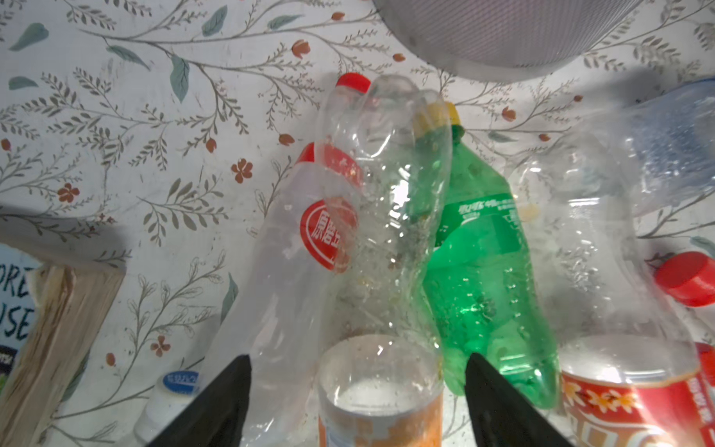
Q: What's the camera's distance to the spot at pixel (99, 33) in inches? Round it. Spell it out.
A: eight inches
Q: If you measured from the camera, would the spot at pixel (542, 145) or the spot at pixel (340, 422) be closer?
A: the spot at pixel (340, 422)
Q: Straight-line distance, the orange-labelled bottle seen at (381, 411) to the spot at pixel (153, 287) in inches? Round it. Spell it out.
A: seven inches
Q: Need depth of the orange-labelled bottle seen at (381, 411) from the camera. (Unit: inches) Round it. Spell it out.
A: four inches
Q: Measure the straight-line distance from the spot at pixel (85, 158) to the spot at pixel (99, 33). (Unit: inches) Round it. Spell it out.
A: four inches
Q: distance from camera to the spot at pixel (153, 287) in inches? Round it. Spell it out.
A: seven inches
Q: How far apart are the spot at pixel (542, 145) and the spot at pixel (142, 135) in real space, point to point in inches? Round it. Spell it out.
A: twelve inches
